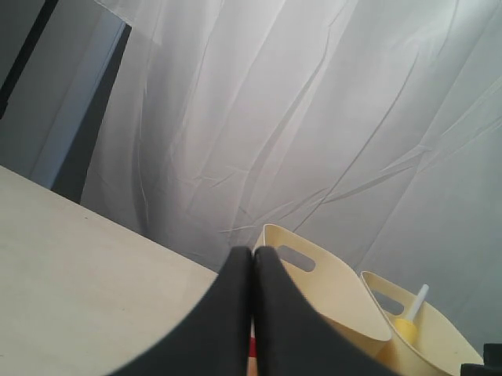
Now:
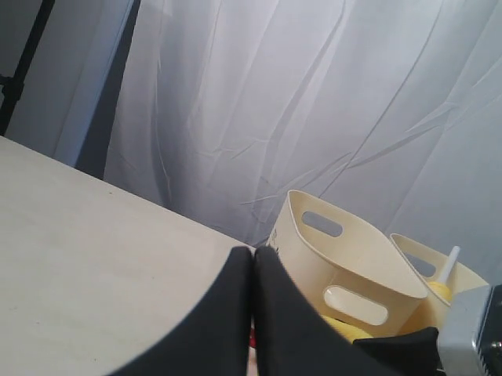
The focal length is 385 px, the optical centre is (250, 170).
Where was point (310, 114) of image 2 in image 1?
[289, 149]
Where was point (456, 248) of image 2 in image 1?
[425, 287]
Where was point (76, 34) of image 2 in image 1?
[64, 55]
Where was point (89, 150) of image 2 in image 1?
[68, 169]
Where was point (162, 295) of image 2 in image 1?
[130, 328]
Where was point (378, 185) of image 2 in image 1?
[352, 221]
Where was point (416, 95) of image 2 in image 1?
[390, 137]
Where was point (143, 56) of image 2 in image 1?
[130, 82]
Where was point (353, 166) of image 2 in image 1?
[329, 201]
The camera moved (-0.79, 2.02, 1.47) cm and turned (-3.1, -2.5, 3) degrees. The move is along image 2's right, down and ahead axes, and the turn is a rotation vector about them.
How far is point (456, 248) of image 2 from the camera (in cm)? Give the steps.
Match in image 1: (425, 287)
Lens distortion: small
Without the rotation = (425, 287) rotated by (3.1, 2.5, -3) degrees = (448, 257)
Parallax in y = 257 - 248 = 9 px, too small to triangulate
Depth by eye ≈ 75.0 cm
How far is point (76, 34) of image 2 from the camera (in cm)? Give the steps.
Match in image 1: (64, 55)
Lens distortion: small
Without the rotation = (64, 55) rotated by (3.1, 2.5, -3) degrees = (75, 44)
Parallax in y = 44 - 34 = 10 px
Pixels from centre = 44 - 170 = -126 px
Depth = (focal length · move down - pixels from centre · move ahead) / parallax = (385 · 2.02 - (-126) · 1.47) / 10 = (777.7 - (-185.22)) / 10 = 962.92 / 10 = 96.3 cm
